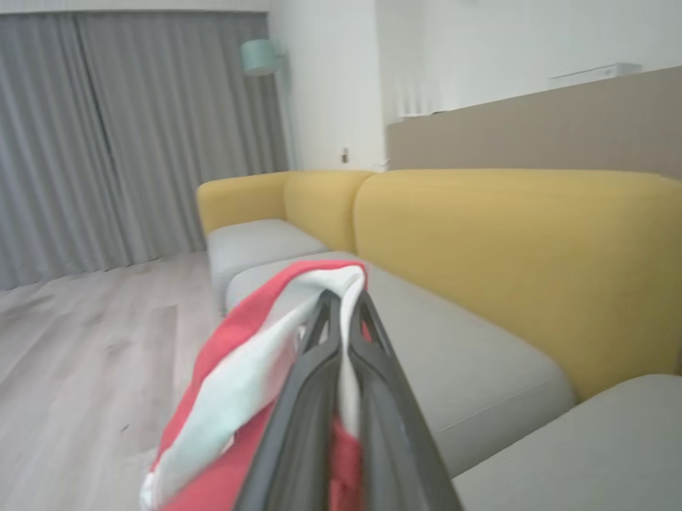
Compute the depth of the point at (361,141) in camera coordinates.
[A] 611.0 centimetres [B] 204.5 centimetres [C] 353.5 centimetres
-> B
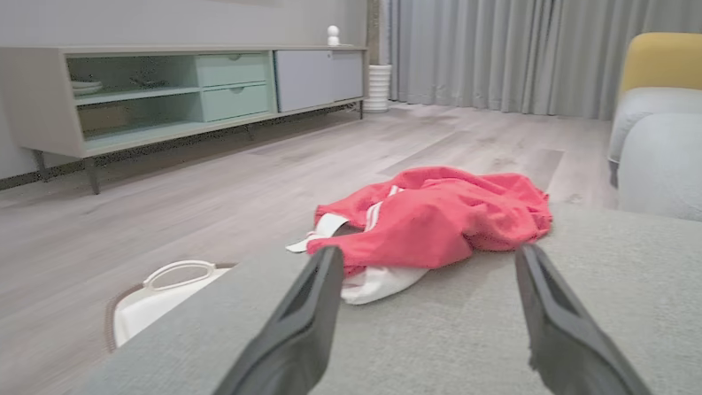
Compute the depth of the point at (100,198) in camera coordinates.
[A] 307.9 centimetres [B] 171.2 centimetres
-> B
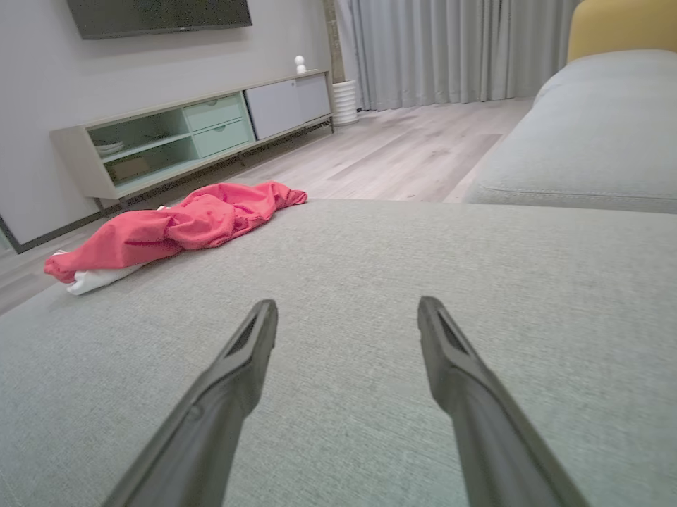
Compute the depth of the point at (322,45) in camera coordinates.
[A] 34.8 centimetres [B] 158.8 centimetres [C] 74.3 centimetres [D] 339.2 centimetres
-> D
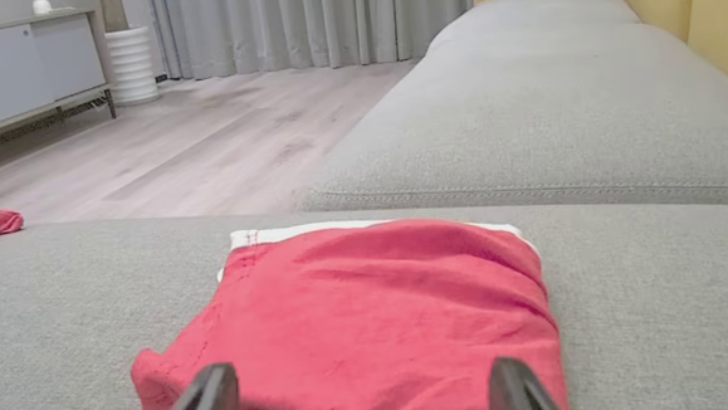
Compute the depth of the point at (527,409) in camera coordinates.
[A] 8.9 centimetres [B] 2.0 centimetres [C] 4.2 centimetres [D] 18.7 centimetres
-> A
